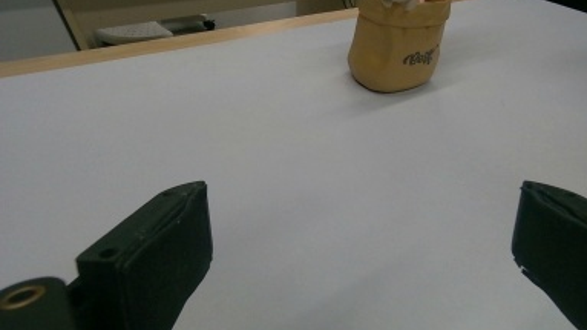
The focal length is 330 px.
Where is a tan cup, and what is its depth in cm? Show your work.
Position in the image: (393, 56)
Opposite edges: (353, 41), (440, 41)
Span in pixels = 440 - 353 = 87 px
Physical span ≈ 7.6 cm
Depth = focal length × physical span / span in pixels = 330 × 7.6 / 87 = 28.8 cm
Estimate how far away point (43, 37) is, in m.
1.076
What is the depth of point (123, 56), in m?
0.393
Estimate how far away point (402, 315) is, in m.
0.156
